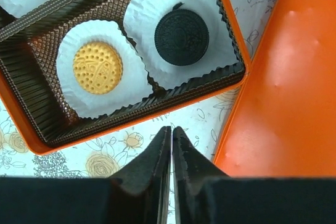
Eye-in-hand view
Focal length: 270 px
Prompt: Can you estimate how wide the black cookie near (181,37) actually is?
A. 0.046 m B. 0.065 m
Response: A.

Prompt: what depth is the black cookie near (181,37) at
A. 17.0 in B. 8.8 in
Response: B.

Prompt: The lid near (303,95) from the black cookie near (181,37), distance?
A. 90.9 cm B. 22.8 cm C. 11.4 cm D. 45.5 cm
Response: C.

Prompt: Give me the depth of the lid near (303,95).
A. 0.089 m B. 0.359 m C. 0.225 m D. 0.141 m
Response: C.

